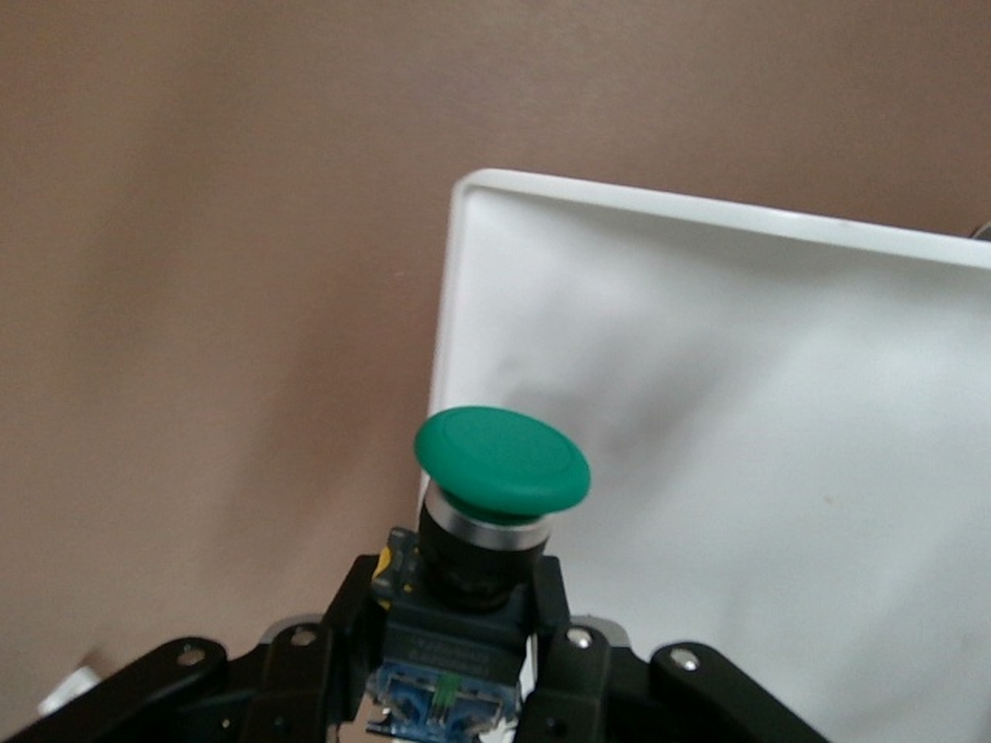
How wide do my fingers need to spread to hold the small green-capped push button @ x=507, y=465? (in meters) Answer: 0.036
